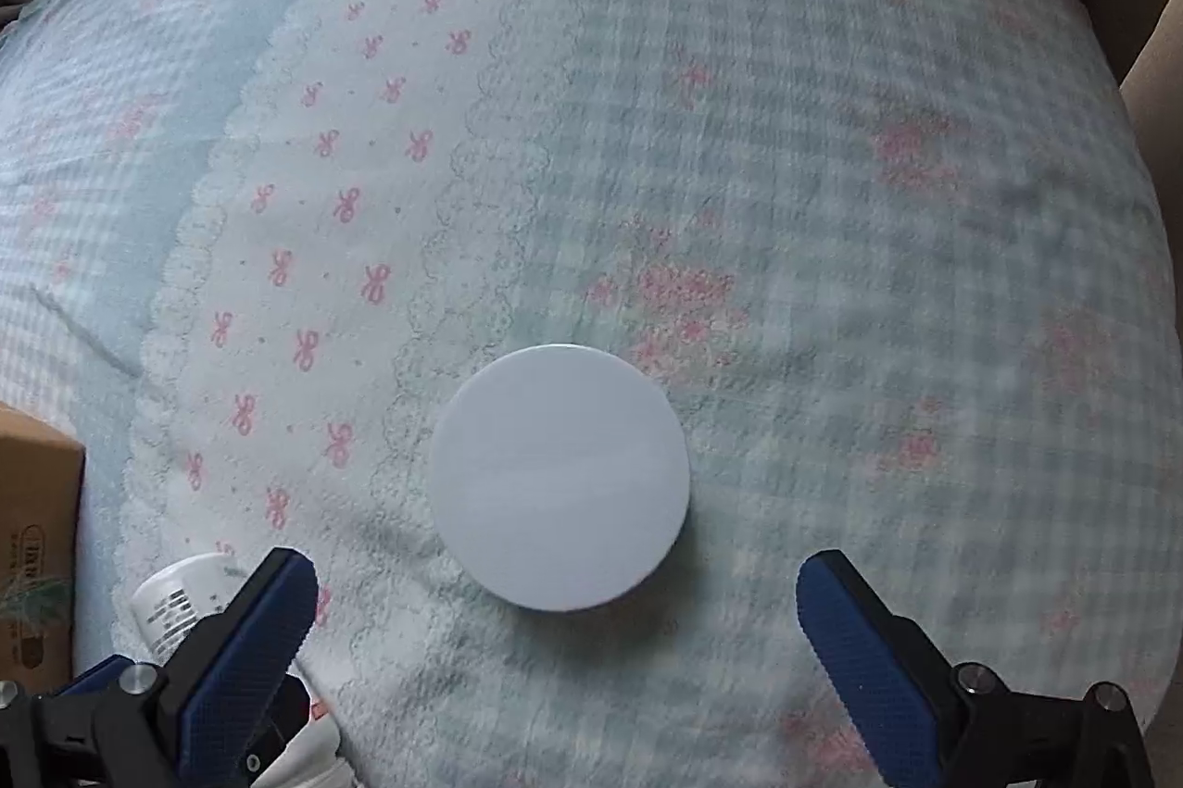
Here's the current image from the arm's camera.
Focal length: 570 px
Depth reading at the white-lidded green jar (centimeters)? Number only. 14.0
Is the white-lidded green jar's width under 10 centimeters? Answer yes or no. yes
